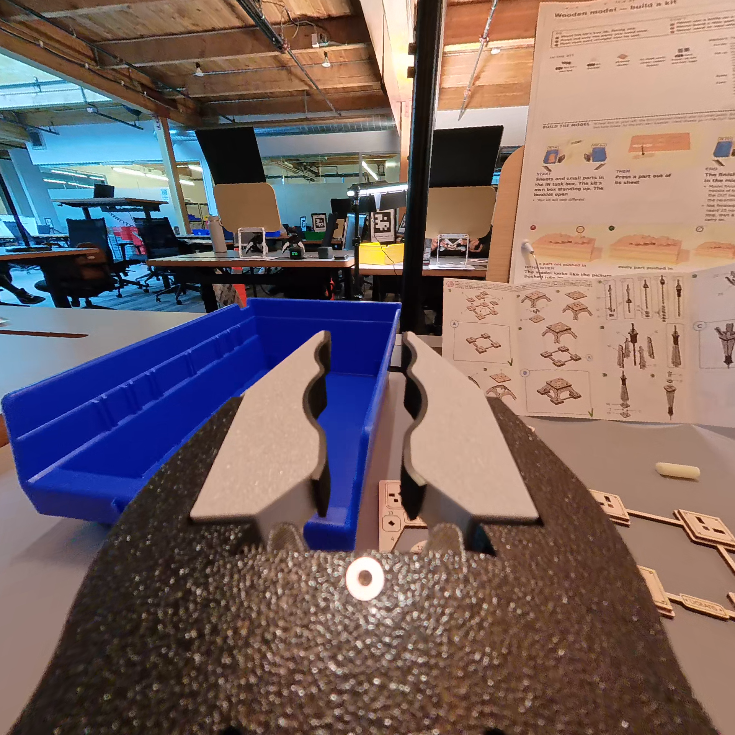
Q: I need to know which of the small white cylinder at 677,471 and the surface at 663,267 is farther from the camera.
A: the surface at 663,267
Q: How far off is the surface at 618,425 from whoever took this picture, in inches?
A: 12.8in
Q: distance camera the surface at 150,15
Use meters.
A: 4.023m
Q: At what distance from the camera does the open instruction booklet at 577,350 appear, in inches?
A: 13.6in
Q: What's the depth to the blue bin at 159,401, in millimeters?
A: 272mm
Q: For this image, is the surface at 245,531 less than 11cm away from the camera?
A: yes
